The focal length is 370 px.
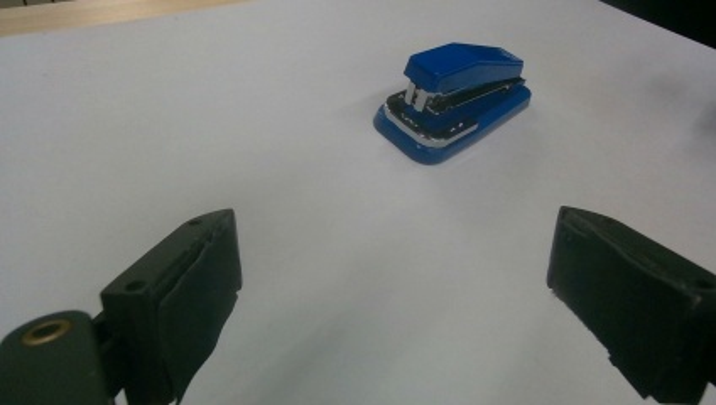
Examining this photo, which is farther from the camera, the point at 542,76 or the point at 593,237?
the point at 542,76

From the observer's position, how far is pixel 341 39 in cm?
32.5

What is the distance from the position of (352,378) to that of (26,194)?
7.25 inches

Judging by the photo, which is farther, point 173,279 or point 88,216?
point 88,216

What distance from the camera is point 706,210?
0.244 meters

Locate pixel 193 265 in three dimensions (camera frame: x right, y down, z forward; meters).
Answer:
(-0.033, 0.013, 0.073)

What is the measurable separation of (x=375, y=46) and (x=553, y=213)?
207 mm

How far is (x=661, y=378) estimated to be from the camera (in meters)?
0.065

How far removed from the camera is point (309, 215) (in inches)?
7.79

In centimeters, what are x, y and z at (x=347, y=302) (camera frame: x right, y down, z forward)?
(-0.5, 4.6, 16.9)

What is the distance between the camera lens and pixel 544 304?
181 millimetres

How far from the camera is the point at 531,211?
8.68 inches

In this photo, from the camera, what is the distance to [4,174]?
18.9cm

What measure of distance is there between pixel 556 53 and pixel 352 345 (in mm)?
363

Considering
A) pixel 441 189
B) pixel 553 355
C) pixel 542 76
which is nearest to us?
pixel 553 355

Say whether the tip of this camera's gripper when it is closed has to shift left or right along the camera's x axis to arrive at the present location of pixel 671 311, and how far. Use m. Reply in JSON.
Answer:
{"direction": "right", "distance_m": 0.044}

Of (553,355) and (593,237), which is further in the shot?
(553,355)

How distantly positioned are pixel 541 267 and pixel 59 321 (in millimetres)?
200

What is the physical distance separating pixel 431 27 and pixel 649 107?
0.211m

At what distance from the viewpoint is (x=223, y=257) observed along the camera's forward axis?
8.6 cm

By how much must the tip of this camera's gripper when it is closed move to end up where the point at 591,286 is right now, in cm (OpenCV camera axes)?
(4.2, 1.1, -3.4)

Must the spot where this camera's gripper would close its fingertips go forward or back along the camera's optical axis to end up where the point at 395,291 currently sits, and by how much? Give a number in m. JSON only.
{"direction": "forward", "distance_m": 0.062}

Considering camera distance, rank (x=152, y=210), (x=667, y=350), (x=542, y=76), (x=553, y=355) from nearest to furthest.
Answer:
1. (x=667, y=350)
2. (x=553, y=355)
3. (x=152, y=210)
4. (x=542, y=76)

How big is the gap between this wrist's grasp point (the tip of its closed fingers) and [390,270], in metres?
0.074

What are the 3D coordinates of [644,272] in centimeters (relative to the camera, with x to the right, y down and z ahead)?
(5.3, 1.3, 6.7)

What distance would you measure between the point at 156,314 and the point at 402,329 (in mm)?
122

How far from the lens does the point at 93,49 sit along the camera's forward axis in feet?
0.867
